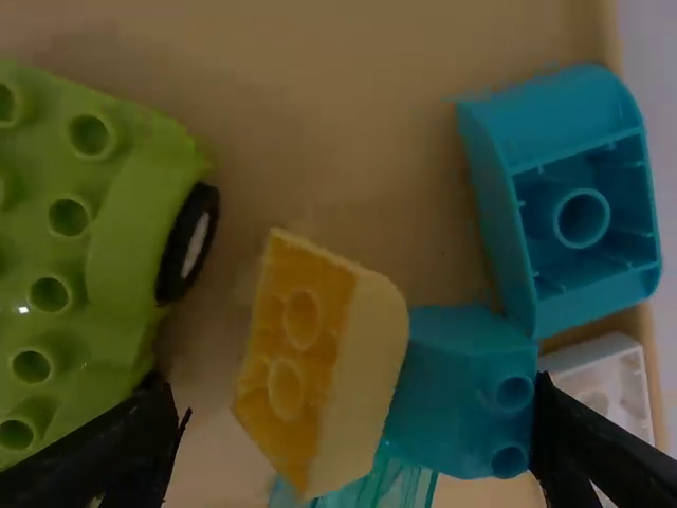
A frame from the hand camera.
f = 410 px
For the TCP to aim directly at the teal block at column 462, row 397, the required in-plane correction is 2.5 cm to the right and 0.5 cm up.
